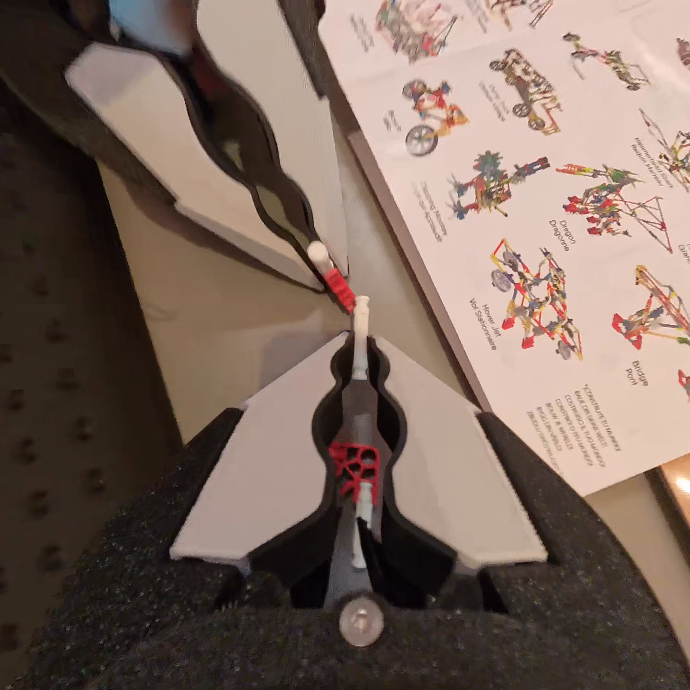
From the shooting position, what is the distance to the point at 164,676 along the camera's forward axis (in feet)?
0.143

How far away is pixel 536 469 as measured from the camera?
0.246 ft

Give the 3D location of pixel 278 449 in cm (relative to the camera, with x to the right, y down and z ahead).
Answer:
(-1.4, 2.4, 8.3)

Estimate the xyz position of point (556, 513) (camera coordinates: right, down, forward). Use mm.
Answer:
(39, 32, 66)

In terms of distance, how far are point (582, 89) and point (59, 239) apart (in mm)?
237

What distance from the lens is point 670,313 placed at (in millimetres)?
138

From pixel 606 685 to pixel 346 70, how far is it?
207 millimetres

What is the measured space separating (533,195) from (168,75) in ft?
0.437

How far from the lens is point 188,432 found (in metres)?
0.171

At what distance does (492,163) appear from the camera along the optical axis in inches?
6.29

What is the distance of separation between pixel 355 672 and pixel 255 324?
0.151m

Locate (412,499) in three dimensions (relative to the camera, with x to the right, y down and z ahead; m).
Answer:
(0.013, 0.030, 0.070)

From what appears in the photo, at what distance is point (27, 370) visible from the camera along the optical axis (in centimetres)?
16.5

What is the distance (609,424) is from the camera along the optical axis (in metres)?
0.131

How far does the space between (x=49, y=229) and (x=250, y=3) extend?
12.8 centimetres

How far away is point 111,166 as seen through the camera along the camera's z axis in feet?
0.439

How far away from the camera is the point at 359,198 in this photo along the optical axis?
0.620ft
